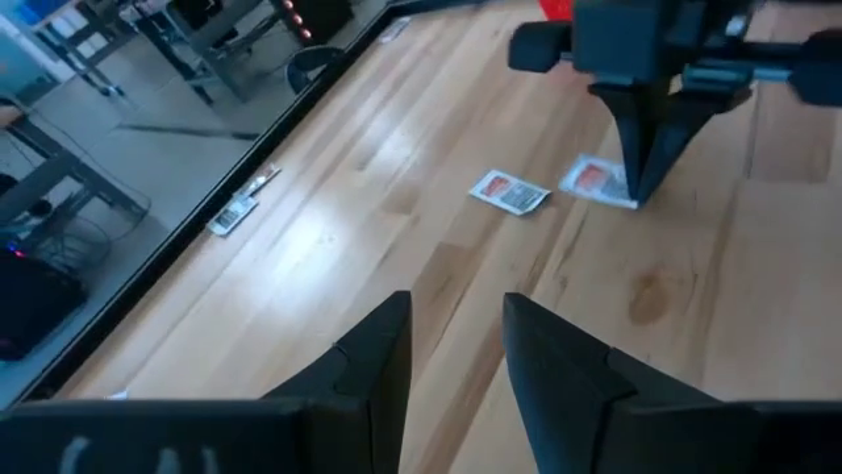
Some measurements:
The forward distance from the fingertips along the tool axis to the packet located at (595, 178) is 21.8 centimetres.
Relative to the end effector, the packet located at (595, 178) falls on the right.
